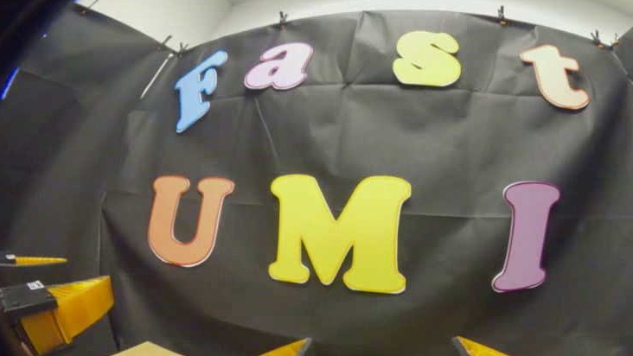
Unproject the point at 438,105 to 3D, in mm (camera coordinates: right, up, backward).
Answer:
(306, 227, -652)

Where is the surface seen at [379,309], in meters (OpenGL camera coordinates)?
(0.134, -0.346, -0.559)

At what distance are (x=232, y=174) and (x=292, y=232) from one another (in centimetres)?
27.1

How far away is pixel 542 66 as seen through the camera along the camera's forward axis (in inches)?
22.61

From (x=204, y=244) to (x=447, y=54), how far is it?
949mm

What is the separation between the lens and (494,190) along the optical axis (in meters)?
0.539

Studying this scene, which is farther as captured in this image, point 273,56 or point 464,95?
point 273,56

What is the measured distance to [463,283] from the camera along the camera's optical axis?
0.510 m

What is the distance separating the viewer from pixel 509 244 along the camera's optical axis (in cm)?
48.7

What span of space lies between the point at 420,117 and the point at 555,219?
45.1 centimetres

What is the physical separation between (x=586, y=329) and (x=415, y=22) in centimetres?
120.2

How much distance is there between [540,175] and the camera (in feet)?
1.640

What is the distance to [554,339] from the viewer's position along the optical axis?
14.86 inches

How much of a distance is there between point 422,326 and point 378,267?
0.200 meters

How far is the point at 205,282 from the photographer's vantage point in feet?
2.278

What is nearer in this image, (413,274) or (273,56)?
(413,274)

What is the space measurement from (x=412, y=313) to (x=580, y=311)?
1.535 ft

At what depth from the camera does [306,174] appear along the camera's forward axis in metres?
0.707

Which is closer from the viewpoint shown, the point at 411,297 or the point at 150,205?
the point at 411,297

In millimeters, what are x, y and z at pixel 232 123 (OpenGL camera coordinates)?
(-272, 197, -831)

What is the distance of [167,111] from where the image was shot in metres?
0.949
